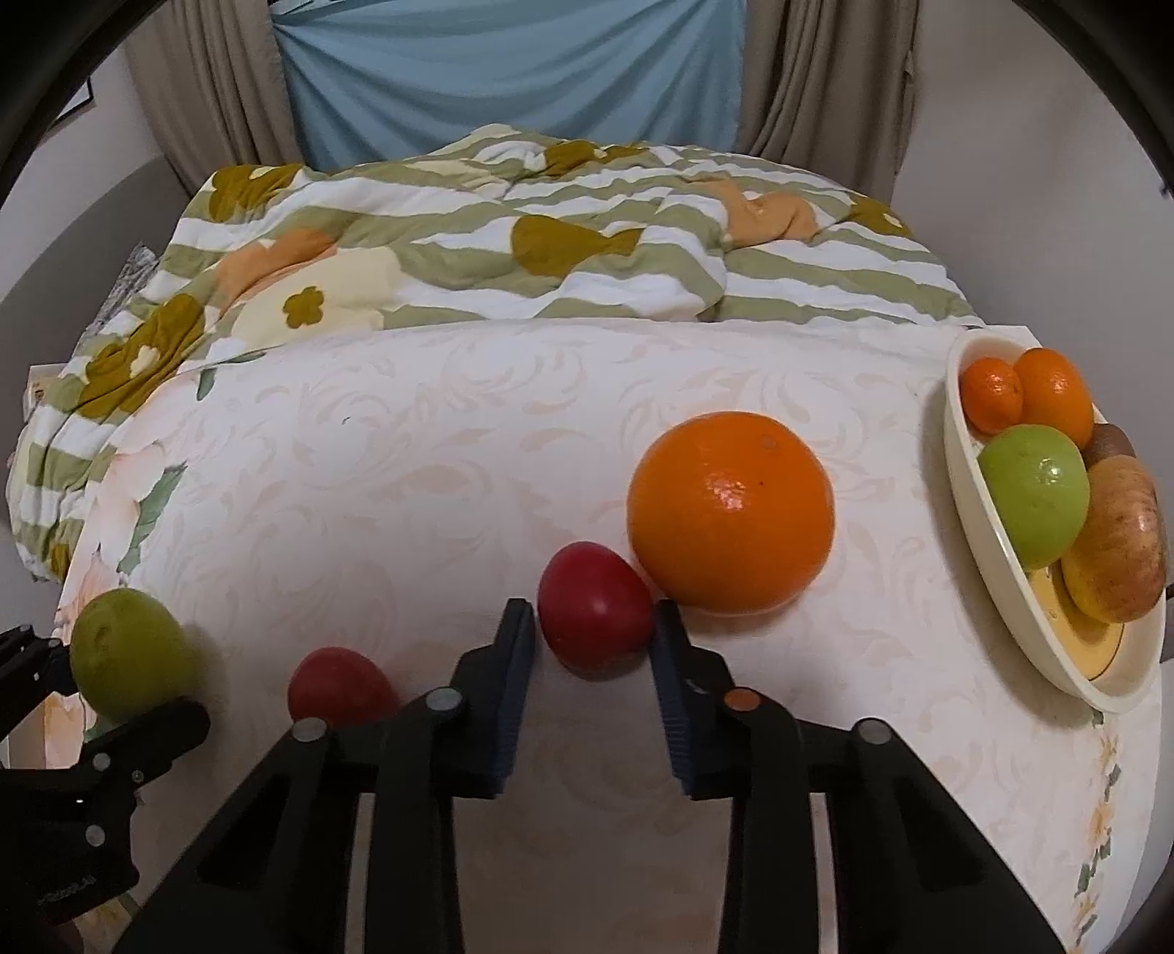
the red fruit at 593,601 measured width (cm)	2.8
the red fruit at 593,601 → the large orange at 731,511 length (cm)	3.8
